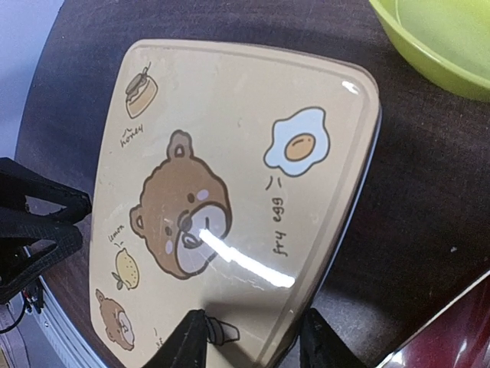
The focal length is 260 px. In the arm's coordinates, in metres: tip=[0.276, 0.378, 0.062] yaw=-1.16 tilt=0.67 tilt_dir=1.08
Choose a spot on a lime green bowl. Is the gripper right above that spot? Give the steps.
Lime green bowl: pixel (441, 36)
Going straight down, the gripper lands at: (253, 321)
Gap right in the image ≈ 0.095 m
Gap up in the image ≈ 0.128 m
Image right, in the arm's axes = (cos(yaw), sin(yaw)) = (cos(-1.16), sin(-1.16)) = (0.399, -0.917)
Image up, in the arm's axes = (-sin(yaw), cos(yaw)) = (0.917, 0.399)
Move = gap right × image right + gap up × image up = 0.095 × (0.399, -0.917) + 0.128 × (0.917, 0.399) = (0.155, -0.036) m
Target = tip + move = (0.276, 0.378) + (0.155, -0.036) = (0.431, 0.342) m
Length of the move = √(0.155² + (-0.036)²) = 0.159 m
Lined up (within 0.02 m)? 0.159 ≥ 0.02, so no
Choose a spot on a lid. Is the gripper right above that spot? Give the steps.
Lid: pixel (233, 155)
Going straight down, the gripper lands at: (253, 321)
Gap right in the image ≈ 0.002 m
Gap up in the image ≈ 0.062 m
Image right, in the arm's axes = (cos(yaw), sin(yaw)) = (cos(-1.16), sin(-1.16)) = (0.399, -0.917)
Image up, in the arm's axes = (-sin(yaw), cos(yaw)) = (0.917, 0.399)
Move = gap right × image right + gap up × image up = 0.002 × (0.399, -0.917) + 0.062 × (0.917, 0.399) = (0.058, 0.023) m
Target = tip + move = (0.276, 0.378) + (0.058, 0.023) = (0.334, 0.401) m
Length of the move = √(0.058² + 0.023²) = 0.062 m
Lined up (within 0.02 m)? 0.062 ≥ 0.02, so no
